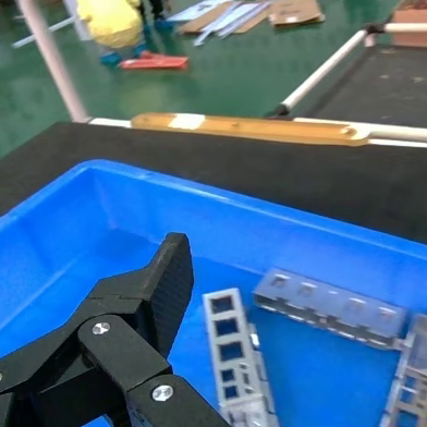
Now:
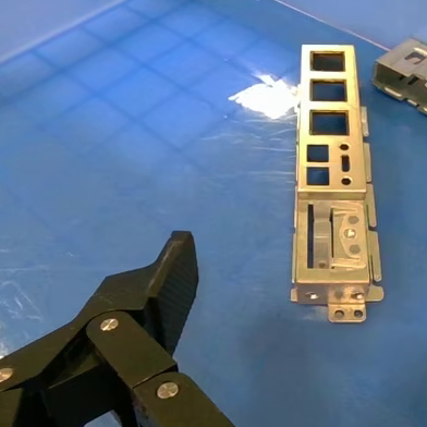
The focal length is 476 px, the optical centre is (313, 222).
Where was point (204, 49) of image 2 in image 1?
hidden
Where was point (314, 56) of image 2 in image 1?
[212, 301]
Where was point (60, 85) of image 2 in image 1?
hidden
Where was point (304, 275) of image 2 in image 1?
out of view
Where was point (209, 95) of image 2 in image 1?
hidden
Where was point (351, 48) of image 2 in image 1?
[236, 290]
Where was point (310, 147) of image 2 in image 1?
[222, 372]
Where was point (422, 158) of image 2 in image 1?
[295, 350]
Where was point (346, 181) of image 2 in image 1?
[249, 390]
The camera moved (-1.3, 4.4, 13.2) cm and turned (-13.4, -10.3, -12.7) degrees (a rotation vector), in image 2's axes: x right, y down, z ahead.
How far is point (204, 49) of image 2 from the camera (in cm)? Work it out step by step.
Match in image 1: hidden, so can't triangulate
Depth ~ 26.3 cm
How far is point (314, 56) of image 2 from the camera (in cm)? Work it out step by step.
Match in image 1: (212, 301)
Lens distortion: small
Corrected for the turn = (212, 301) rotated by (13.4, 10.3, 12.7) degrees = (297, 175)
Parallax in y = 175 - 56 = 119 px
Pixels from centre = 175 - 222 = -47 px
Depth = (focal length * move down - pixels from centre * move ahead) / parallax = (476 * 4.4 - (-47) * 13.2) / 119 = (2094.4 - (-620.4)) / 119 = 2714.8 / 119 = 22.8 cm
